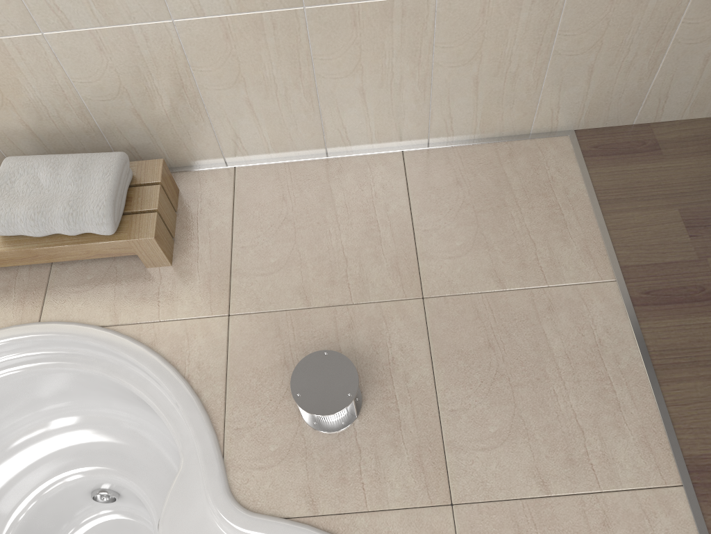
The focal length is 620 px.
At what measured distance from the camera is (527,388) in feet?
4.71

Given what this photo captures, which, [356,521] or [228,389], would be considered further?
[228,389]

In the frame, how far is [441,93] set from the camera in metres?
1.66

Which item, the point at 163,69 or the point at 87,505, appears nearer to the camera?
the point at 163,69

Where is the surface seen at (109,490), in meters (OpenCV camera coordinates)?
(-0.74, 0.68, 1.86)

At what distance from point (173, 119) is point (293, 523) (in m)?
1.08

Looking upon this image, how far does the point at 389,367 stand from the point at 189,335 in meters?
0.51

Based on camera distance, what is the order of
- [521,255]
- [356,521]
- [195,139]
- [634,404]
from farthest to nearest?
[195,139] > [521,255] > [634,404] > [356,521]

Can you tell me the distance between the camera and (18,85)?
1.54 meters

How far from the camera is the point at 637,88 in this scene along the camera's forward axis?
169cm

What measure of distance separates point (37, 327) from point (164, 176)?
0.51m

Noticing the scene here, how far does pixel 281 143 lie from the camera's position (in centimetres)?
178

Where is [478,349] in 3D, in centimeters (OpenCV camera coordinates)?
(30, 20, 149)

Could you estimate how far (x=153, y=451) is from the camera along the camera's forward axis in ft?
5.91

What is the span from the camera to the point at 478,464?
4.44 feet

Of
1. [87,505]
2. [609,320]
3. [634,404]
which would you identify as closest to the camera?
[634,404]

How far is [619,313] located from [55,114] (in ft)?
5.05

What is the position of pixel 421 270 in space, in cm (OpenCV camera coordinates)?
(17, 1, 161)

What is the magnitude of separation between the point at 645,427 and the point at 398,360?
0.57 m

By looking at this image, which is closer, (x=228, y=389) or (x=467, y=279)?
(x=228, y=389)

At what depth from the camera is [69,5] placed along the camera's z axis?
53.5 inches

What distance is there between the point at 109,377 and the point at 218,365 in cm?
31

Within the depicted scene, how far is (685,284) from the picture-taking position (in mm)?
1544
